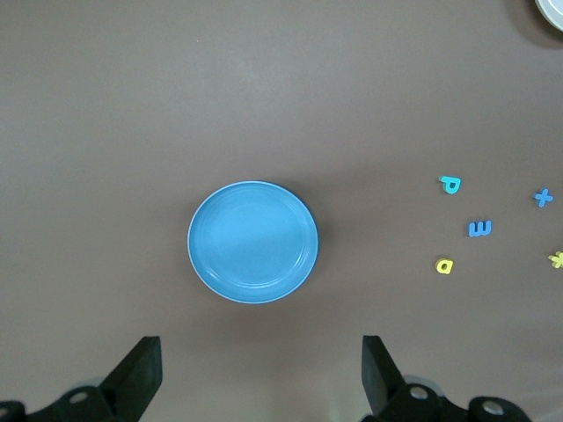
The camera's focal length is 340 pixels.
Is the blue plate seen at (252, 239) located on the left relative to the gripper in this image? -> Yes.
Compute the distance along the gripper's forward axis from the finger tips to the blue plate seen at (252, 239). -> 372 millimeters.
